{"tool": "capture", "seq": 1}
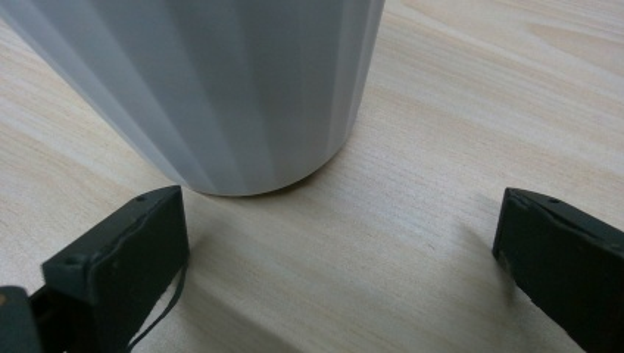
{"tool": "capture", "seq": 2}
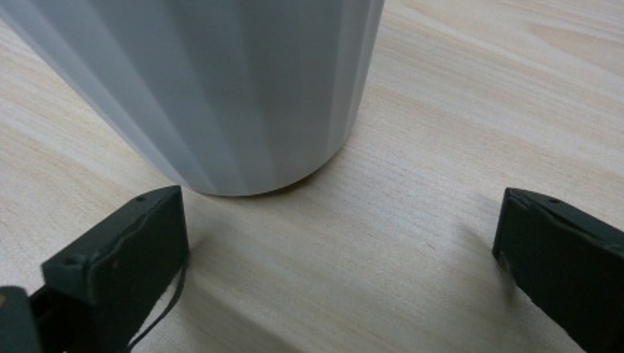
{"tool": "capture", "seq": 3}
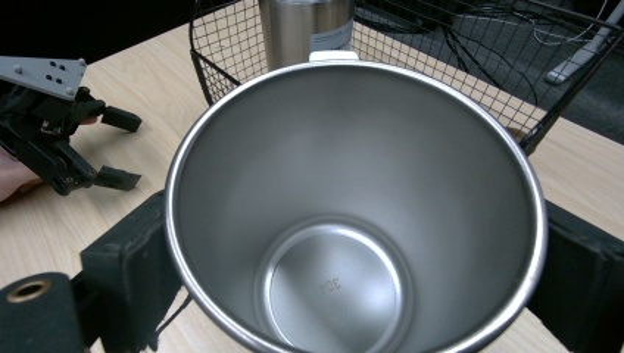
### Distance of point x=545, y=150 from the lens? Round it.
0.38 m

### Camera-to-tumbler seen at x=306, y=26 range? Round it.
0.27 m

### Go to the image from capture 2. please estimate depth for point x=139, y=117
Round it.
0.08 m

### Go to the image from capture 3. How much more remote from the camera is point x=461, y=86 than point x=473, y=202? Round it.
0.37 m

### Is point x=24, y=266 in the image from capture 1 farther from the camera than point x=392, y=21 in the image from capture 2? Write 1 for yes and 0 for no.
0

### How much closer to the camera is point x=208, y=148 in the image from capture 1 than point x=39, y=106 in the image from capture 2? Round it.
0.06 m

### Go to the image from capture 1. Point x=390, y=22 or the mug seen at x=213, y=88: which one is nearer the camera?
the mug seen at x=213, y=88

